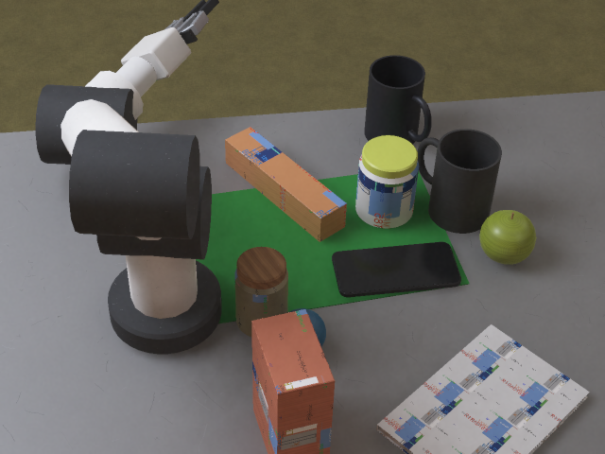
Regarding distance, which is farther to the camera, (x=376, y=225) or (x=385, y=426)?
(x=376, y=225)

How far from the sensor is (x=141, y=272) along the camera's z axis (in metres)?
1.206

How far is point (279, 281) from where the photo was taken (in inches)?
48.03

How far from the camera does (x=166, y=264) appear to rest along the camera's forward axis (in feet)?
3.915

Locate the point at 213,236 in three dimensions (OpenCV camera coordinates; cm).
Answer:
(-11.7, 1.3, 140.1)

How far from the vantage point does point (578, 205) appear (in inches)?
57.53

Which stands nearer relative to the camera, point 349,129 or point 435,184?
point 435,184

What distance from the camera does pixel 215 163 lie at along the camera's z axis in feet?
4.943

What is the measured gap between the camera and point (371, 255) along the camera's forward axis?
4.501ft

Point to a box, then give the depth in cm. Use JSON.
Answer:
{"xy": [291, 385], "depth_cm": 104.3}

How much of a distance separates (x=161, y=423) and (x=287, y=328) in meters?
0.209

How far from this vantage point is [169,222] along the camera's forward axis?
3.362 feet

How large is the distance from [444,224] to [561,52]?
173.3 centimetres

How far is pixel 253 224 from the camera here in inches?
55.87

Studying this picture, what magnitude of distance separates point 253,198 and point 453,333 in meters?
0.339

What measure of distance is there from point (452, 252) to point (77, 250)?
483 millimetres

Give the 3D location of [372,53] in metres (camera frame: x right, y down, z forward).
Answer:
(0.195, -0.479, 2.969)

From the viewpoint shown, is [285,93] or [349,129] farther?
[285,93]
